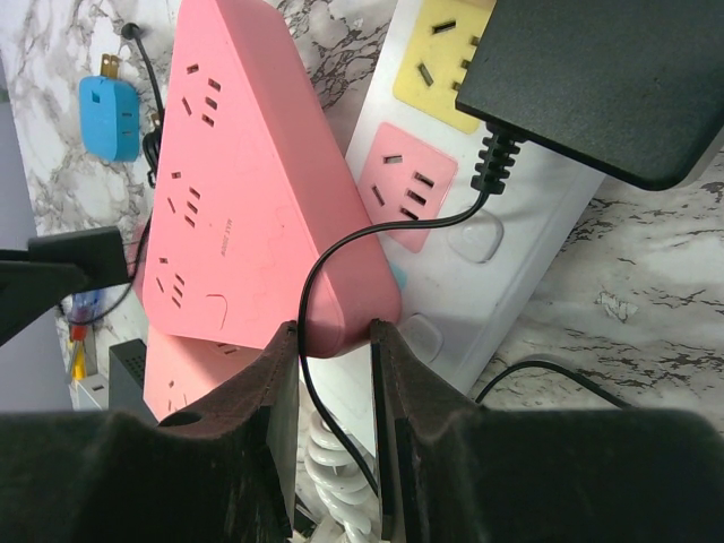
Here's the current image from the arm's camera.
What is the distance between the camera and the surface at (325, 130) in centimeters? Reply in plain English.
It's 14.7 cm away.
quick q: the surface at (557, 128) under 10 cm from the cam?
yes
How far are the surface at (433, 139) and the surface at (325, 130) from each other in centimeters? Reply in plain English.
It's about 3.9 cm.
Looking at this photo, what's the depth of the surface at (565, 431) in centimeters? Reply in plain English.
Its depth is about 3.3 cm.
